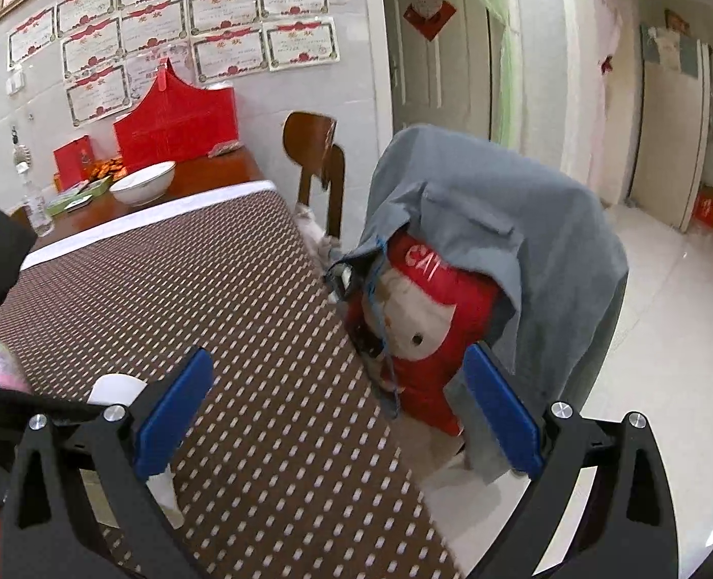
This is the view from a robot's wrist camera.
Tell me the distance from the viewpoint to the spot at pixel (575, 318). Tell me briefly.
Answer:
The spot at pixel (575, 318) has a depth from the camera of 27.5 centimeters.
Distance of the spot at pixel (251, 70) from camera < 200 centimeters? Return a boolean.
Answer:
True
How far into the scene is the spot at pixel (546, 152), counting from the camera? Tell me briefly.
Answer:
Looking through the camera, the spot at pixel (546, 152) is about 143.8 centimeters away.
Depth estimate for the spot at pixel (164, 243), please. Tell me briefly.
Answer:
From the viewpoint of this photo, the spot at pixel (164, 243) is 39.8 centimeters away.
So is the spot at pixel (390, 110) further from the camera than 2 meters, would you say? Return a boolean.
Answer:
False
